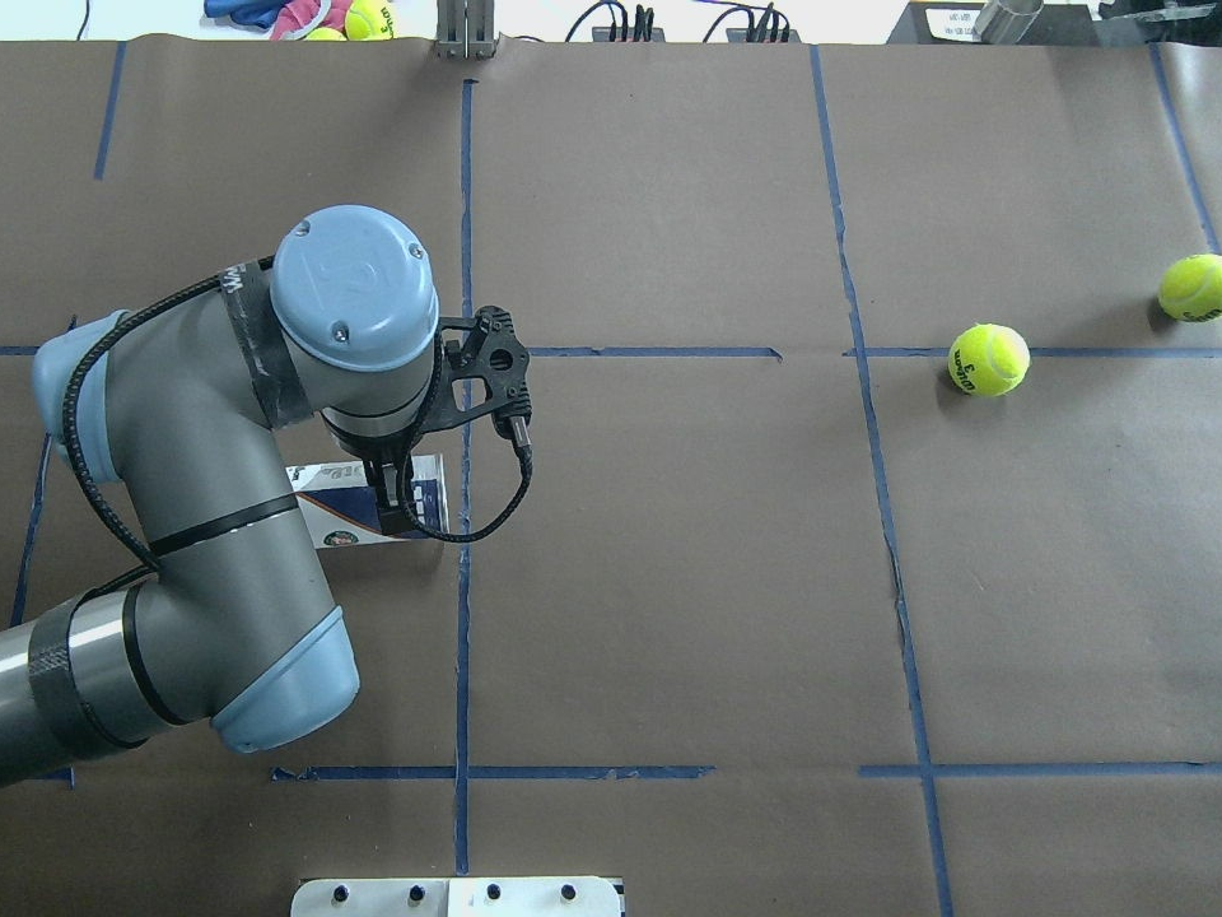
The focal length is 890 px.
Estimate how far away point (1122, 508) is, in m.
0.847
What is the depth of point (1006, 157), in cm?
98.7
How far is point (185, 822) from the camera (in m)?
0.738
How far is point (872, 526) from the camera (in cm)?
83.5
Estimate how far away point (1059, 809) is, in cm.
75.2
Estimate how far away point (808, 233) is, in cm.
94.8
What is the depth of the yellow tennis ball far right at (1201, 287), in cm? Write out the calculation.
Endpoints: (1201, 252), (1201, 322)
Actual size ≈ 6.8 cm
Size in pixels = 322 - 252 = 70 px
Distance from the camera = focal length · actual size / size in pixels = 890 · 6.8 / 70 = 86.5 cm
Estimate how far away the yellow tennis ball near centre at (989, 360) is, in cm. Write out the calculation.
Endpoints: (989, 324), (989, 396)
Actual size ≈ 6.9 cm
Size in pixels = 396 - 324 = 72 px
Distance from the camera = focal length · actual size / size in pixels = 890 · 6.9 / 72 = 85.3 cm
